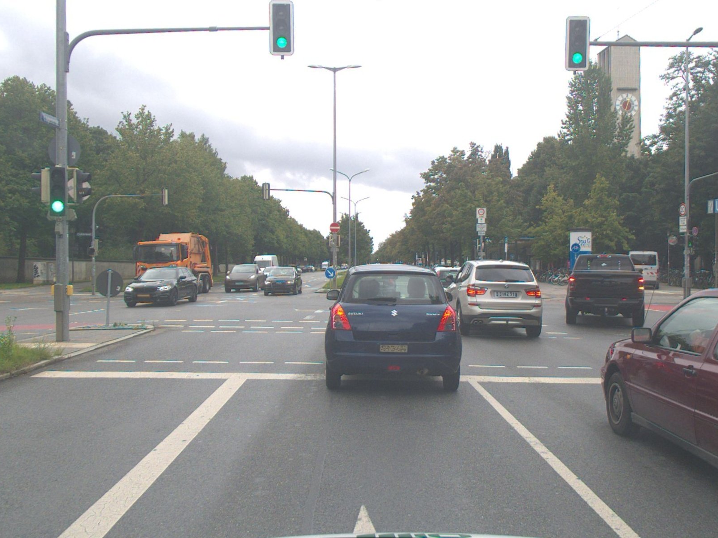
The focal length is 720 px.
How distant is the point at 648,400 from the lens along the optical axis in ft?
19.9

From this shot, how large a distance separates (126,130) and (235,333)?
4133 centimetres

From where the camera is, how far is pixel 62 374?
9975 mm

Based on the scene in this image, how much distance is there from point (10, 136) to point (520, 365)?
186 feet

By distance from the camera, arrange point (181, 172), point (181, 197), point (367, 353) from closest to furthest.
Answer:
point (367, 353), point (181, 172), point (181, 197)

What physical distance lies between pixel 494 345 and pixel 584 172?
2419 inches

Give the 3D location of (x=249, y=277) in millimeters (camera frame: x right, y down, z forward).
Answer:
(-6511, 506, 43418)

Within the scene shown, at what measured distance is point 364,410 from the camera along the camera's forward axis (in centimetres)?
768

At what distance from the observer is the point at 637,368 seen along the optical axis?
6.29m

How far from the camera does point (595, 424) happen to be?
23.2ft

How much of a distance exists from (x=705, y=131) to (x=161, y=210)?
135 feet

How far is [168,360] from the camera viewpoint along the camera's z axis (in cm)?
1140

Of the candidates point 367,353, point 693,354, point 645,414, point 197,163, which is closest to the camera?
point 693,354

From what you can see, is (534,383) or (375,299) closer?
(375,299)

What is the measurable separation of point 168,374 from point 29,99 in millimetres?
49154

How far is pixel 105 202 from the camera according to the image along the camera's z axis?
53.2 m

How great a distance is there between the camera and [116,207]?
52740 mm

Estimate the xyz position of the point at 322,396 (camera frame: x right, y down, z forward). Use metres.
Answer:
(-0.42, 1.40, 8.33)

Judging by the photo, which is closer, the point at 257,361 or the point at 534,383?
the point at 534,383

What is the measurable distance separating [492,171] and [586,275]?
139ft

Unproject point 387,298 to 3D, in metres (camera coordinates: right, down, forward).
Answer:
(0.33, 0.33, 8.35)

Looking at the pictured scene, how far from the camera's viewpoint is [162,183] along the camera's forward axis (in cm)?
5332

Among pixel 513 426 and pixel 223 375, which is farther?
pixel 223 375
